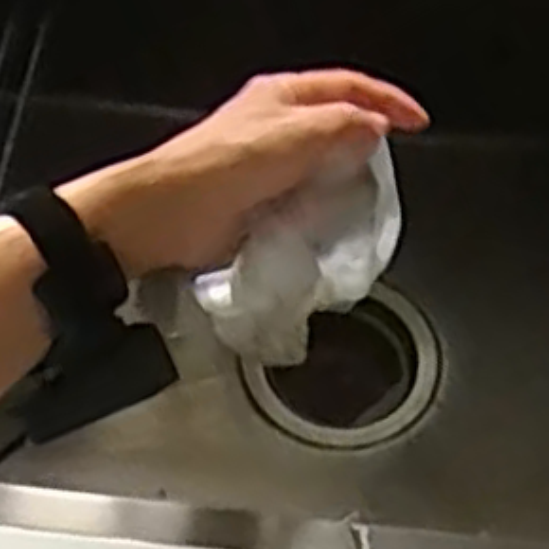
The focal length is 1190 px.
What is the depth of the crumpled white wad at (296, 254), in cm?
61.8
